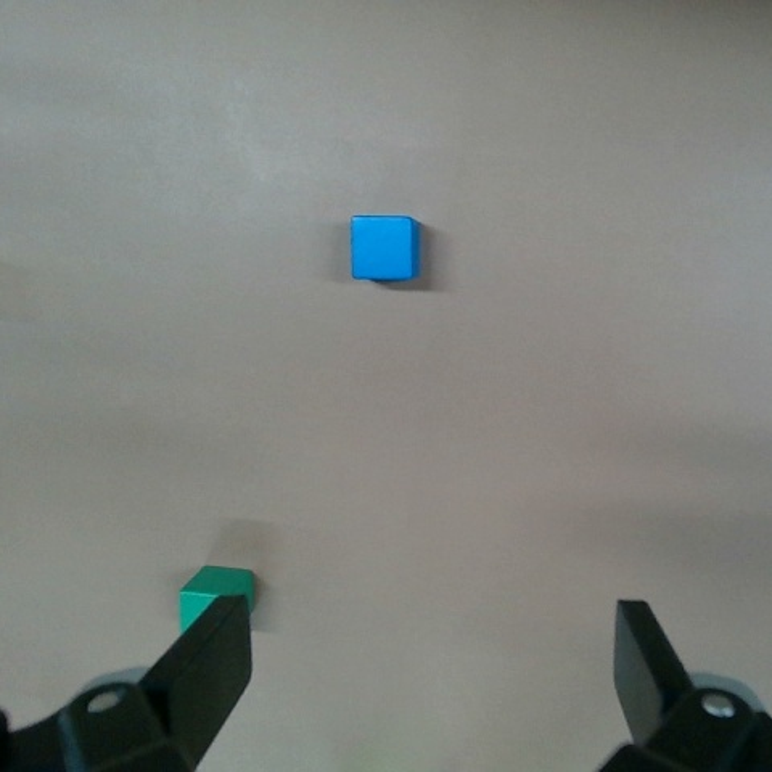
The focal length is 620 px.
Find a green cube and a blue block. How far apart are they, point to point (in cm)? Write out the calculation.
Green cube: pixel (213, 583), depth ≈ 58.7 cm
Blue block: pixel (385, 240), depth ≈ 49.6 cm
Gap in the image plane ≈ 35.1 cm
Depth gap = 58.7 - 49.6 = 9.1 cm
Total distance = √(gap in the image plane² + depth gap²) = √(35.1² + 9.1²) = 36.3 cm
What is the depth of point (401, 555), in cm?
59.6
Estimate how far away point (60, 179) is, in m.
0.541
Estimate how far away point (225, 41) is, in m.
0.513
